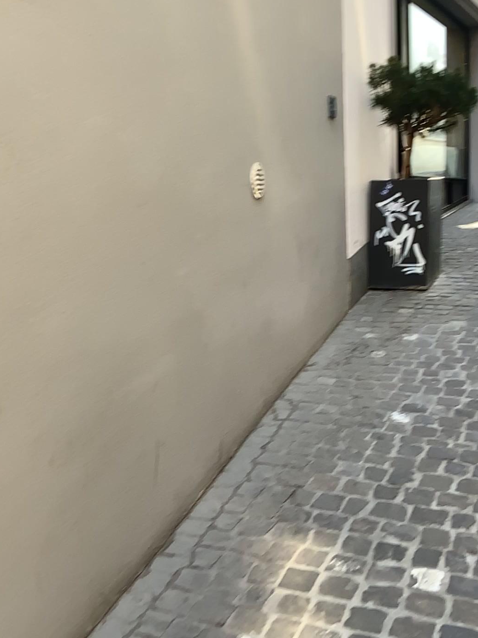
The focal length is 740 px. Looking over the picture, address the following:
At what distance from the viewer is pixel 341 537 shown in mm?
2272

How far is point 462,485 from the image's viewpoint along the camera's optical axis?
2.50m

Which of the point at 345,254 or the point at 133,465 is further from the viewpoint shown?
the point at 345,254

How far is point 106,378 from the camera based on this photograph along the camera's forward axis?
6.59ft

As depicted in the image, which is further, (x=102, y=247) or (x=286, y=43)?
(x=286, y=43)

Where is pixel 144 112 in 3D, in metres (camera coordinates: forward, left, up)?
(2.18, 0.28, 0.62)

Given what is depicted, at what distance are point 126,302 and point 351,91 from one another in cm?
320

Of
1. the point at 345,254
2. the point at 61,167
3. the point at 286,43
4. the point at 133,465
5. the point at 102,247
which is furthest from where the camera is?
the point at 345,254

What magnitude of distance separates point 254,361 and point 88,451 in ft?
4.23

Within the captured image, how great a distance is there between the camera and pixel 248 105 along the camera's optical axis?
9.95 ft

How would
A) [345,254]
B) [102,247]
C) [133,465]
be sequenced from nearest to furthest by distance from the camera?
[102,247]
[133,465]
[345,254]

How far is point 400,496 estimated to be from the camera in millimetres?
2473

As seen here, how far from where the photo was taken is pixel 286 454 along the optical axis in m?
2.84

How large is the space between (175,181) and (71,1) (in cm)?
70

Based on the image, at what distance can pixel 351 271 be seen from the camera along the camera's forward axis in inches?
194

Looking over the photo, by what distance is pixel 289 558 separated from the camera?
7.20 feet

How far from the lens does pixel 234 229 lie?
2889 millimetres

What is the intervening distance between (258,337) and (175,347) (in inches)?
31.9

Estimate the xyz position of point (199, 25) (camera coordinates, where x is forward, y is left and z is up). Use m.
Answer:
(2.55, 0.14, 1.02)

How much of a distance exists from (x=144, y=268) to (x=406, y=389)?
5.48 ft

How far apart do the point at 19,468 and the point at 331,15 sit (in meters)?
3.55

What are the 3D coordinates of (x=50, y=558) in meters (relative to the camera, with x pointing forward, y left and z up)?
(1.79, 0.45, -0.58)
